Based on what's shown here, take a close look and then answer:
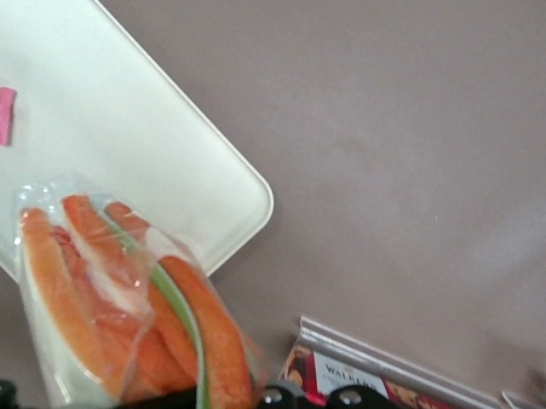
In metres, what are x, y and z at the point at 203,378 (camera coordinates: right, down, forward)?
(-0.017, 0.043, 0.116)

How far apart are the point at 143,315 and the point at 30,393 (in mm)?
478

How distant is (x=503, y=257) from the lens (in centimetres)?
48.2

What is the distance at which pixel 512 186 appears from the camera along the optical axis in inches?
18.60

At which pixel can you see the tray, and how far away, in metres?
(110, 124), 0.473 metres

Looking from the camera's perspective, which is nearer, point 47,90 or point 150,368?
point 150,368

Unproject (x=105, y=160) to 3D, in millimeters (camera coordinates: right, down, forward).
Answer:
(-173, -46, 478)

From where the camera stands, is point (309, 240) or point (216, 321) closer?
point (216, 321)

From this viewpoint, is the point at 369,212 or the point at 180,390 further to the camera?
the point at 369,212

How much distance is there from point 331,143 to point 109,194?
0.769 feet

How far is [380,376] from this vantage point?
1.578ft

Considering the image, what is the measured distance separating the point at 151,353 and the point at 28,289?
44mm

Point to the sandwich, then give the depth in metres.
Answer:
(127,306), 0.139 metres

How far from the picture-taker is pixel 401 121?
18.38 inches

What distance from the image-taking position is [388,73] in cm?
46.1

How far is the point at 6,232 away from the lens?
490 mm

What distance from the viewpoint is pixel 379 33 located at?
0.457 m

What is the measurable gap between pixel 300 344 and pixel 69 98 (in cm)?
35.0

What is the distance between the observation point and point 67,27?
1.516ft
